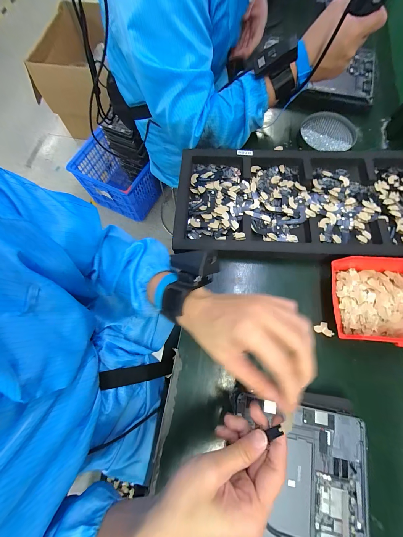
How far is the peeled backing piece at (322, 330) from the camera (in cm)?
35.2
